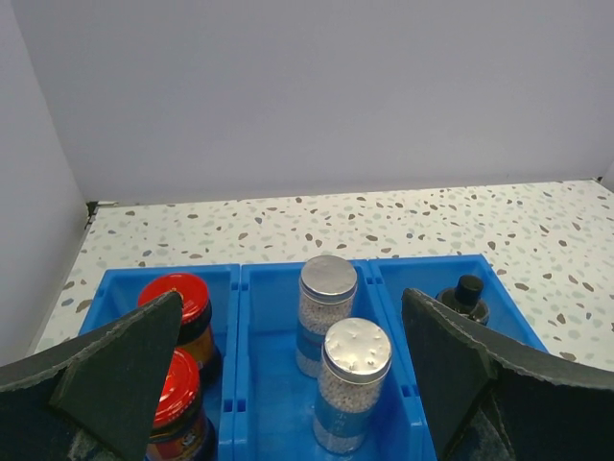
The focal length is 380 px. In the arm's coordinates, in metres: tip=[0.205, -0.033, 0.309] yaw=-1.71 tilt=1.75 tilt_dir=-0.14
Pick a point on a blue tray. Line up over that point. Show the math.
Blue tray: at (120, 287)
Spot straight below the gripper: below the image
Gap right in the image: about -0.198 m
Gap up in the image: about 0.196 m
Image right, in the arm's axes = (cos(yaw), sin(yaw)) = (cos(-1.71), sin(-1.71)) = (-0.139, -0.990)
Image up, in the arm's axes = (-sin(yaw), cos(yaw)) = (0.990, -0.139)
Move = gap right * image right + gap up * image up = -0.198 * (-0.139, -0.990) + 0.196 * (0.990, -0.139) = (0.222, 0.169) m
Goal = tip + move = (0.205, -0.033) + (0.222, 0.169) = (0.427, 0.136) m
Length of the move = sqrt(0.222^2 + 0.169^2) = 0.279 m
Lined up before moving (within 0.02 m)? 0.279 >= 0.02, so no
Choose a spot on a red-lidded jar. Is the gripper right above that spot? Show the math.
Red-lidded jar: at (182, 436)
Spot straight below the gripper: below the image
Gap right in the image: about -0.087 m
Gap up in the image: about 0.036 m
Image right, in the arm's axes = (cos(yaw), sin(yaw)) = (cos(-1.71), sin(-1.71)) = (-0.139, -0.990)
Image up, in the arm's axes = (-sin(yaw), cos(yaw)) = (0.990, -0.139)
Move = gap right * image right + gap up * image up = -0.087 * (-0.139, -0.990) + 0.036 * (0.990, -0.139) = (0.048, 0.081) m
Goal = tip + move = (0.205, -0.033) + (0.048, 0.081) = (0.253, 0.048) m
Length of the move = sqrt(0.048^2 + 0.081^2) = 0.094 m
Lined up (within 0.02 m)? 0.094 >= 0.02, so no
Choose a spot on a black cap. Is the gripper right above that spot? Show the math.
Black cap: at (470, 287)
Spot straight below the gripper: below the image
Gap right in the image: about 0.179 m
Gap up in the image: about 0.162 m
Image right, in the arm's axes = (cos(yaw), sin(yaw)) = (cos(-1.71), sin(-1.71)) = (-0.139, -0.990)
Image up, in the arm's axes = (-sin(yaw), cos(yaw)) = (0.990, -0.139)
Move = gap right * image right + gap up * image up = 0.179 * (-0.139, -0.990) + 0.162 * (0.990, -0.139) = (0.135, -0.200) m
Goal = tip + move = (0.205, -0.033) + (0.135, -0.200) = (0.340, -0.233) m
Length of the move = sqrt(0.135^2 + (-0.200)^2) = 0.241 m
Lined up (within 0.02 m)? 0.241 >= 0.02, so no
